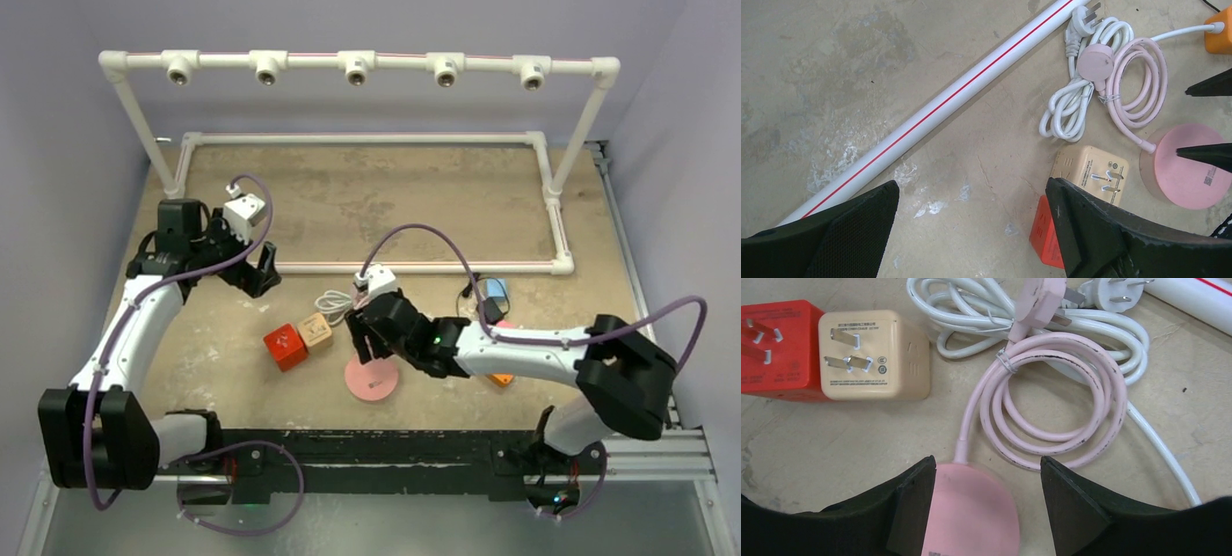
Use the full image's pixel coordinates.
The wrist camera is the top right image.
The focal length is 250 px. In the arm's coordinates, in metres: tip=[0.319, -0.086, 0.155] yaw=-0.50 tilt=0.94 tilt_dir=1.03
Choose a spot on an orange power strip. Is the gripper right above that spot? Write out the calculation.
Orange power strip: at (1218, 29)
Spot straight below the gripper: (974, 173)
Gap right in the image ≈ 0.300 m
Gap up in the image ≈ 0.179 m
Image right, in the arm's axes = (cos(yaw), sin(yaw)) = (cos(-0.50), sin(-0.50)) = (0.878, -0.479)
Image up, in the arm's axes = (-sin(yaw), cos(yaw)) = (0.479, 0.878)
Move = gap right * image right + gap up * image up = 0.300 * (0.878, -0.479) + 0.179 * (0.479, 0.878) = (0.349, 0.013) m
New position = tip + move = (0.319, -0.086) + (0.349, 0.013) = (0.668, -0.073) m
Distance to move = sqrt(0.349^2 + 0.013^2) = 0.349 m
Lined up (within 0.02 m)? 0.349 >= 0.02, so no
